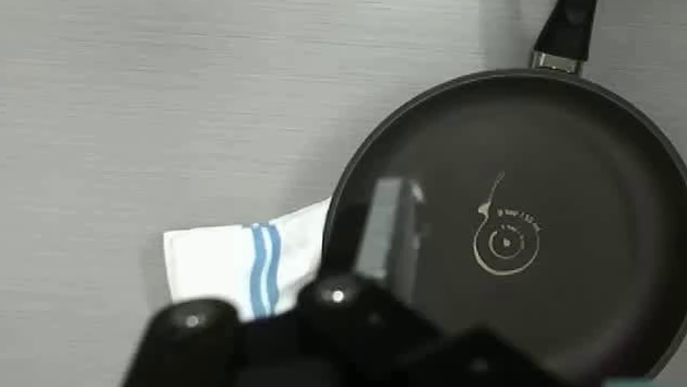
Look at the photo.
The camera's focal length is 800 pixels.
<question>camera to the black pan at (x=555, y=222) distance pls
Answer in millimetres.</question>
<answer>About 692 millimetres.</answer>
<question>camera to the grey counter at (x=52, y=73) distance pls
Answer in millimetres.</question>
<answer>About 727 millimetres.</answer>
<question>Next, the distance between the point at (x=130, y=244) and the grey counter at (x=52, y=73). Answer in millimetres.</question>
<answer>About 160 millimetres.</answer>
